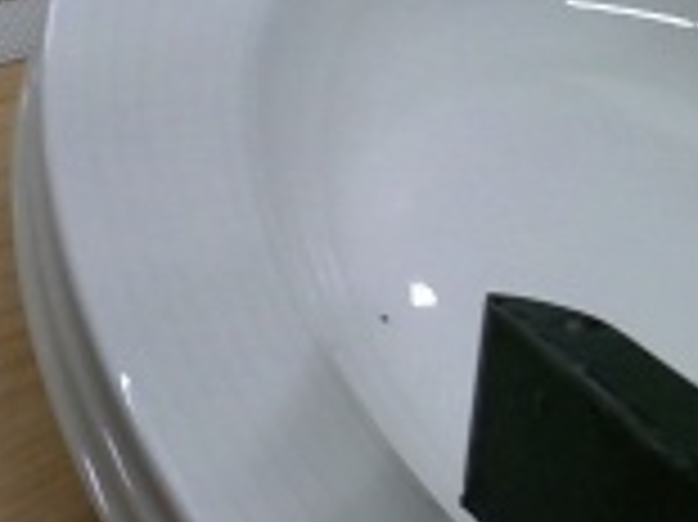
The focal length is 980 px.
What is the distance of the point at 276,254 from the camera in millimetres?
122

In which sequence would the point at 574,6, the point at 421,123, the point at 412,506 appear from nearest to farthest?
the point at 412,506, the point at 421,123, the point at 574,6

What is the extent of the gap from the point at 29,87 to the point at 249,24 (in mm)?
36

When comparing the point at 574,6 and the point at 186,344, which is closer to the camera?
the point at 186,344

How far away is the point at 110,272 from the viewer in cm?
10.5

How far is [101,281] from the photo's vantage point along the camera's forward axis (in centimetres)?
10.4

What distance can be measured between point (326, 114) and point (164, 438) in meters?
0.078

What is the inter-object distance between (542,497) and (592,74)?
13.4 cm

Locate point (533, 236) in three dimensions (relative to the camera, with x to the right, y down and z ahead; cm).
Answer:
(3.1, -0.4, 18.1)

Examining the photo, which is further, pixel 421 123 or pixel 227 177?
pixel 421 123

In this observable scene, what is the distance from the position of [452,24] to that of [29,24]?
0.080 m

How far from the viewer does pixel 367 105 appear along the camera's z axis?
6.77 inches

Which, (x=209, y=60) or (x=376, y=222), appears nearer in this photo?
(x=209, y=60)

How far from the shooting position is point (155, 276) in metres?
0.108

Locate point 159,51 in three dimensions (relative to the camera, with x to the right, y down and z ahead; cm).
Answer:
(-2.5, -2.8, 12.8)

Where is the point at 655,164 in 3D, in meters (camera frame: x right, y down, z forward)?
(0.056, -0.018, 0.204)

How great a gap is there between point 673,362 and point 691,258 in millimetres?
24

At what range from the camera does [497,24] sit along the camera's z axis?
0.197 metres

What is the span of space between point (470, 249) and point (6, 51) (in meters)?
0.093

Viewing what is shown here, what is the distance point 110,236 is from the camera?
107 millimetres

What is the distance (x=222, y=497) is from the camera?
0.098m

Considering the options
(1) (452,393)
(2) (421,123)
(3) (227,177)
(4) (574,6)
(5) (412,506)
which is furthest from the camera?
(4) (574,6)

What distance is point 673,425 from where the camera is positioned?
7.9 cm
